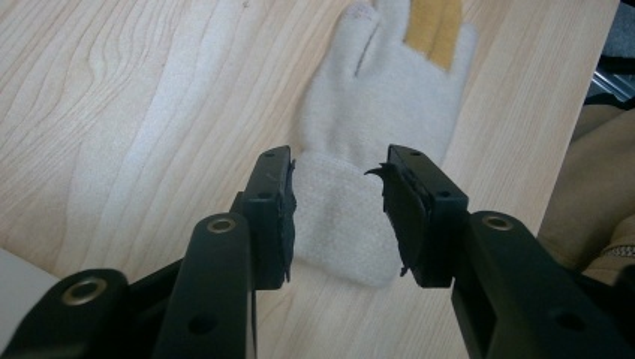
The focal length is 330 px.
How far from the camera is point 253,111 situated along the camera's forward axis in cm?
18.8

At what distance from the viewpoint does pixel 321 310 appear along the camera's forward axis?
17.6 centimetres

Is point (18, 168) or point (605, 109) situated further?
point (605, 109)

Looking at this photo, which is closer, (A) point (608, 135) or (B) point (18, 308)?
(B) point (18, 308)

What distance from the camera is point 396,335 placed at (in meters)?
0.18

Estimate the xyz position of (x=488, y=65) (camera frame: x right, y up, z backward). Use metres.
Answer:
(0.120, 0.081, -0.226)

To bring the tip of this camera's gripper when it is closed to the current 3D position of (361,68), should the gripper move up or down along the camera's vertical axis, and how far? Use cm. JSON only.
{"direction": "up", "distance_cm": 6.4}

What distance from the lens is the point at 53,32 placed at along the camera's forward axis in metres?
0.17

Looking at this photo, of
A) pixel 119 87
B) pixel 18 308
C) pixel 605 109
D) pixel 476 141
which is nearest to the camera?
pixel 18 308

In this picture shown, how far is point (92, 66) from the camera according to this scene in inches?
6.89

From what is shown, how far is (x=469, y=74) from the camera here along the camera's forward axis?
22.2 centimetres

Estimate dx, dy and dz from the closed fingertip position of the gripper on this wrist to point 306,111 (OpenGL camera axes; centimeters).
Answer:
(-1.1, 3.5, -8.3)

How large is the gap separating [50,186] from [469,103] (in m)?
0.25

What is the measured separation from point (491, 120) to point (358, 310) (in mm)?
153

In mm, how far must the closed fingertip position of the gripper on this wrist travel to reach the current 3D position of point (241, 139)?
91

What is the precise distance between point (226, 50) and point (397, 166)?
140 mm

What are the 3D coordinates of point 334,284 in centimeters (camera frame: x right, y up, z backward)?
(0.9, -5.8, -17.9)

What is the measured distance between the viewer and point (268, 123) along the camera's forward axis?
189mm

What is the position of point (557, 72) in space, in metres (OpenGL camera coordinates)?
(0.176, 0.079, -0.237)

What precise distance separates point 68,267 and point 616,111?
0.42m

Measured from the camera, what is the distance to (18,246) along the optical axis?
0.15m

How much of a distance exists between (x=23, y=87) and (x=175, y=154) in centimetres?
8.3

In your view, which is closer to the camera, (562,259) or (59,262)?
(59,262)

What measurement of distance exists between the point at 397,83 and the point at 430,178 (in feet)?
0.41

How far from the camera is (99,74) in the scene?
175mm

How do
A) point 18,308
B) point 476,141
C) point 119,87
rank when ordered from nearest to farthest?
point 18,308
point 119,87
point 476,141

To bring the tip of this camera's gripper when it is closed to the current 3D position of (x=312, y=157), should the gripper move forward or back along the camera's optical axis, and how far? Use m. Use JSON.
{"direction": "forward", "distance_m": 0.072}
